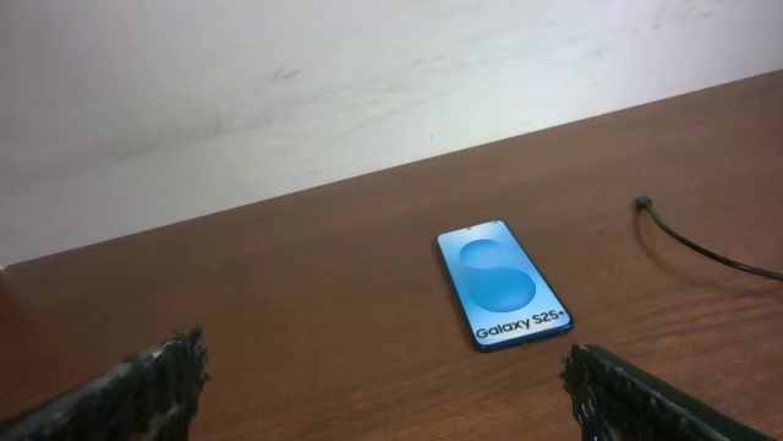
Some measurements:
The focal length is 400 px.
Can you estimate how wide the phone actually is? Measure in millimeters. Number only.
74
